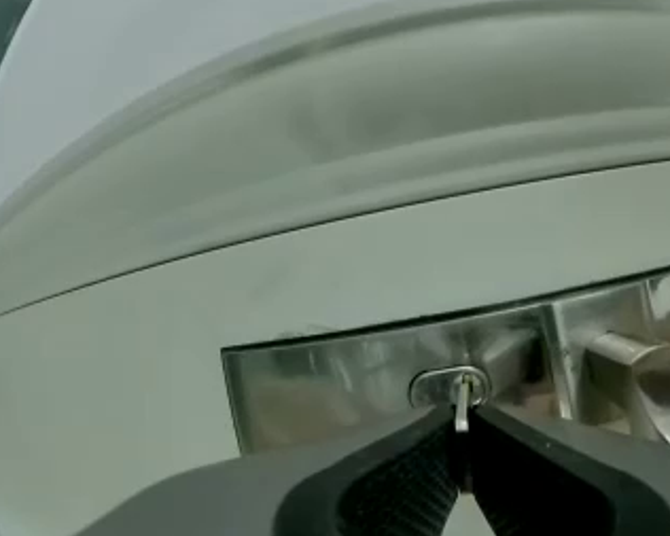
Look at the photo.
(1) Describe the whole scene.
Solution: A gripper with dark, textured fingertips is holding a small metal key at a lock. The lock is set in a shiny metal panel, with part of a metal handle at the right edge. Around the panel is a smooth, pale surface with a curved raised band above it.
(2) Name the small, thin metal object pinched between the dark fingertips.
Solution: A key
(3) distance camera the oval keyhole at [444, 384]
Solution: 138 millimetres.
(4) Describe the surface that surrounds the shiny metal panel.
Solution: A smooth, pale grey-green surface
